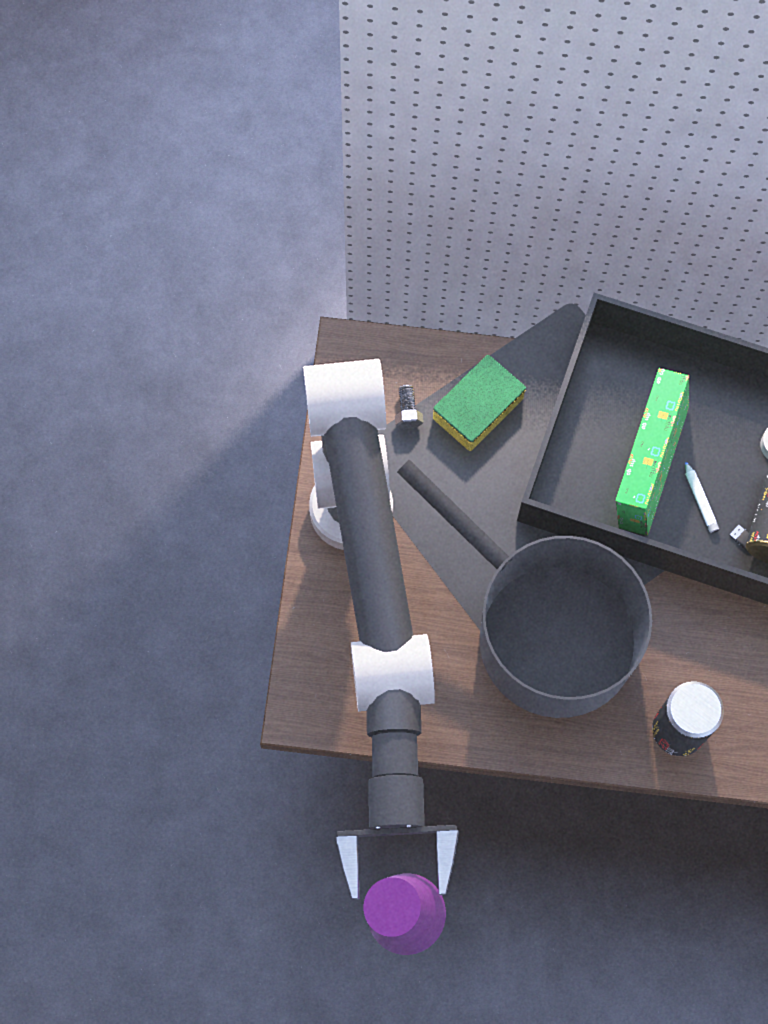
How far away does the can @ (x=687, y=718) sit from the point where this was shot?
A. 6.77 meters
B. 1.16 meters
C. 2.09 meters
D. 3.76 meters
C
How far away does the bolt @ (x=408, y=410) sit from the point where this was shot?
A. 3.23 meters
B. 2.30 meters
B
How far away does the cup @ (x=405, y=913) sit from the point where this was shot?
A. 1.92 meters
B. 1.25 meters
A
